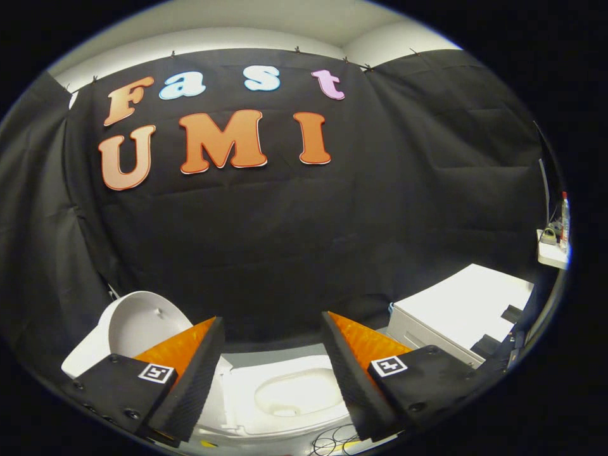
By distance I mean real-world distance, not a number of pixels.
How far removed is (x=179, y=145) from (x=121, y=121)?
1.354ft

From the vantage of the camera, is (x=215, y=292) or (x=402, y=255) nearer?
(x=215, y=292)

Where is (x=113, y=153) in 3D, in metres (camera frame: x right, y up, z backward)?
(-0.882, 0.439, -0.613)

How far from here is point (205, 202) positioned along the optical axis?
0.84 metres

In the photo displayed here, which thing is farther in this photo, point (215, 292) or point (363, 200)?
point (363, 200)

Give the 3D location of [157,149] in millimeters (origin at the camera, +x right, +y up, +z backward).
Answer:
(-645, 427, -709)

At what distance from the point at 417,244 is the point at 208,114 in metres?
1.48

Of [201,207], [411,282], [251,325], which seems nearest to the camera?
[201,207]

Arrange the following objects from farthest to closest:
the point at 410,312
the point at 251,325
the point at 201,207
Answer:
the point at 251,325 → the point at 201,207 → the point at 410,312

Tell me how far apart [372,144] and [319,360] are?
51.12 inches

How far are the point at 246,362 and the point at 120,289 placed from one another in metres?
0.91

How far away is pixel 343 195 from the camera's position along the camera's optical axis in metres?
1.10

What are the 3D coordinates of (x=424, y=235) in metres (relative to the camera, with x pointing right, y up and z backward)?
(0.787, -0.043, -1.182)

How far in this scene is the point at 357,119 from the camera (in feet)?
3.66

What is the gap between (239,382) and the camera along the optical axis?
1.516ft

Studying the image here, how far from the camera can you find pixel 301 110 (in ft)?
3.18

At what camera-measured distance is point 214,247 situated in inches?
35.04

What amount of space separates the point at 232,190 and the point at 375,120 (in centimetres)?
107.4

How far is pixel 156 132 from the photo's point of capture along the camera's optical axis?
68.9 cm

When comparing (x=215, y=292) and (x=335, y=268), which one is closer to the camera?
(x=215, y=292)

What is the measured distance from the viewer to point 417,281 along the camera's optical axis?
1231 millimetres

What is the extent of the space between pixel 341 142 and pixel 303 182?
37.4cm

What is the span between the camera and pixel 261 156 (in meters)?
0.91
